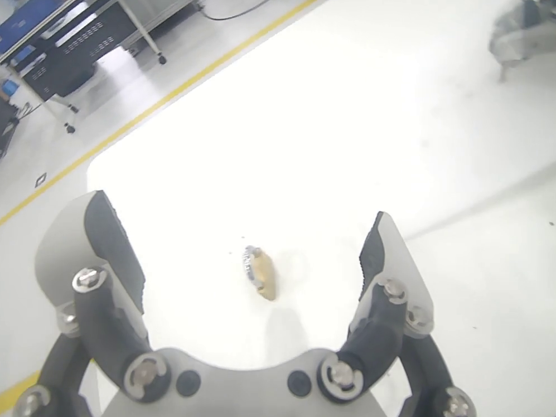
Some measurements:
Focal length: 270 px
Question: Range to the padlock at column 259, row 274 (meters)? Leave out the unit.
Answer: 0.247

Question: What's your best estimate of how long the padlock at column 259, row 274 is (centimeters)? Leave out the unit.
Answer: 5.6

